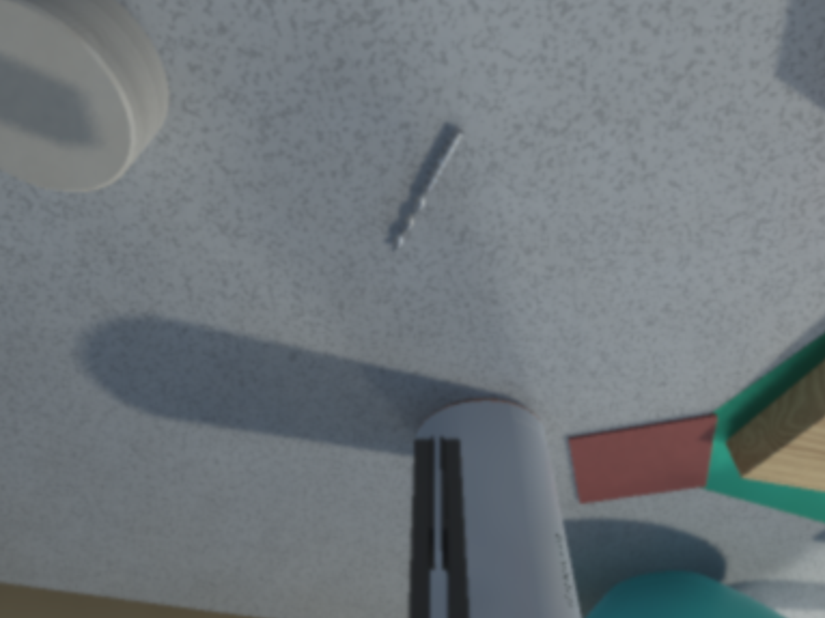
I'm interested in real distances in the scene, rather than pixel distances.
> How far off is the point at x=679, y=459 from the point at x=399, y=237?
0.211 m
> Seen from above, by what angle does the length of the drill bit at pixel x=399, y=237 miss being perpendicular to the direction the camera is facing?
64 degrees
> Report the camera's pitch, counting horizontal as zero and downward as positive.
47 degrees
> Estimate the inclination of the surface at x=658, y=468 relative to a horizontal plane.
0 degrees
